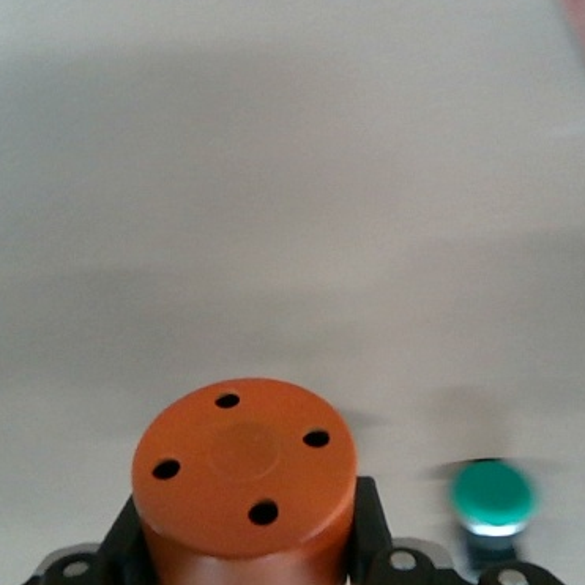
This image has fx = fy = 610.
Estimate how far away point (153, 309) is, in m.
0.280
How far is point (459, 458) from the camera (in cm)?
30.8
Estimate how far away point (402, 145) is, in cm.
24.2
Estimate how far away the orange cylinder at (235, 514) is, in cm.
11.9
